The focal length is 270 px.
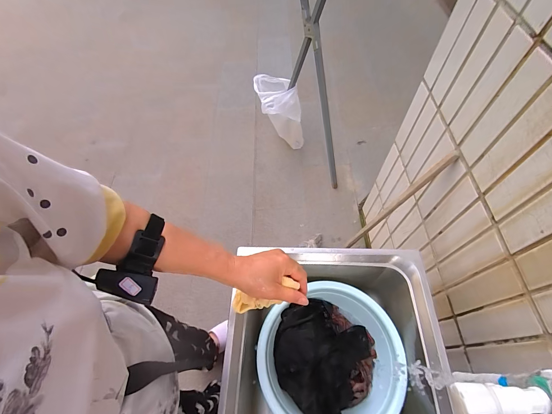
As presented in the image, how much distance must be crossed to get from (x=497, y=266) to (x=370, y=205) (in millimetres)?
776

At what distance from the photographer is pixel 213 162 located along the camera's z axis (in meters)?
1.78

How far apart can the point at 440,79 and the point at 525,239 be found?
18.40 inches

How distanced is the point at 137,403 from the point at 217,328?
3.108 ft

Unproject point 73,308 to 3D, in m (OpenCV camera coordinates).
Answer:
(-0.169, 0.085, 0.226)

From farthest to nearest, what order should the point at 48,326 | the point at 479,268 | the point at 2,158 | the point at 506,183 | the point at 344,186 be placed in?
1. the point at 344,186
2. the point at 479,268
3. the point at 506,183
4. the point at 2,158
5. the point at 48,326

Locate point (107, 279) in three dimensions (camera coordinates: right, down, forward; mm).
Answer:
(-207, 89, 332)

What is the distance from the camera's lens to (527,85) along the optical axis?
0.46 m

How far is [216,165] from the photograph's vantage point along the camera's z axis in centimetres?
176.5

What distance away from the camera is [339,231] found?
148.7cm

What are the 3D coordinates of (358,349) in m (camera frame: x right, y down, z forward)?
(0.203, 0.349, 0.663)

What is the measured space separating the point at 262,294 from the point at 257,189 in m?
1.28

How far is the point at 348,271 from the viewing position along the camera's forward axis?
26.70 inches

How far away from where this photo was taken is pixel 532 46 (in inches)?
17.66

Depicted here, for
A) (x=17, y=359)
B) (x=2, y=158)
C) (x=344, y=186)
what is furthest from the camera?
(x=344, y=186)

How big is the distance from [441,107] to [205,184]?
129.5 centimetres

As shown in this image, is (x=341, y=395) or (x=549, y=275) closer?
(x=549, y=275)

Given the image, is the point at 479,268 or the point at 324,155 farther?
the point at 324,155

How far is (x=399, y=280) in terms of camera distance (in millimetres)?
658

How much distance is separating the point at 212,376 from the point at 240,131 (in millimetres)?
1492

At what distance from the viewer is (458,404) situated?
277mm

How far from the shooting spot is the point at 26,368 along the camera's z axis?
0.18 metres
